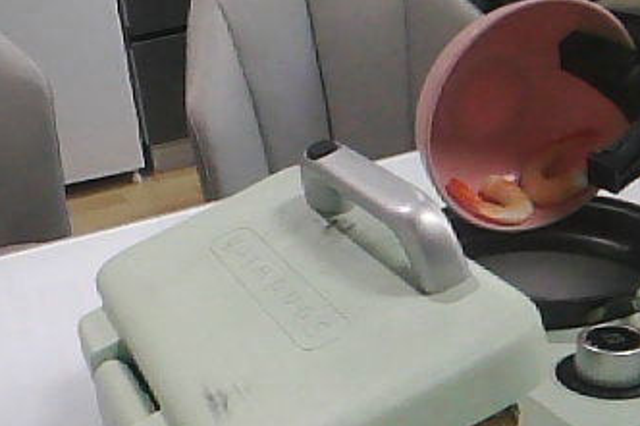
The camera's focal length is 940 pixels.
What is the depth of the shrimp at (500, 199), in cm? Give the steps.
Physical size ≈ 5.0 cm
Edge pixels: (452, 199), (531, 199)
Size in the image = 531 − 452 = 79 px
Depth = focal length × physical size ÷ size in the image = 940 × 5.0 ÷ 79 = 59.5 cm
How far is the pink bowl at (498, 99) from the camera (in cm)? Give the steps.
Physical size ≈ 11.7 cm
Edge pixels: (417, 107), (625, 117)
Size in the image = √((625 − 417)² + (117 − 107)²) = 208 px
Depth = focal length × physical size ÷ size in the image = 940 × 11.7 ÷ 208 = 52.9 cm
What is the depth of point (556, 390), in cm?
46.8
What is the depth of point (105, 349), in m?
0.528
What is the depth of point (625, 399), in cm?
45.3
